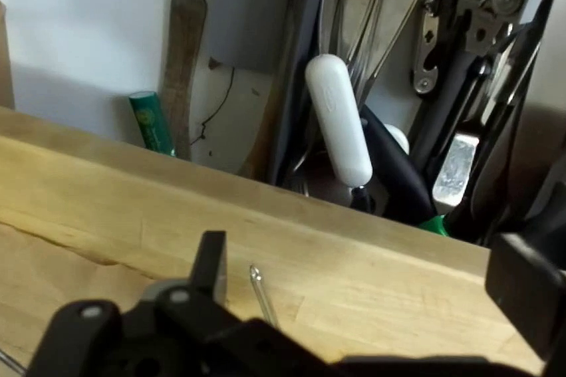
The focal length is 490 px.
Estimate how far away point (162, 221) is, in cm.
24.6
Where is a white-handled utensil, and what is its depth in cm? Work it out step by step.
Pixel: (338, 122)
Endpoints: (324, 140), (362, 129)
Size in pixels = sqrt((362 - 324)^2 + (140 - 129)^2) = 40 px
Physical size: about 2.9 cm
Distance = focal length * physical size / size in pixels = 490 * 2.9 / 40 = 35.5 cm
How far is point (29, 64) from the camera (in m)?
0.430
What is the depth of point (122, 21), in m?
0.391
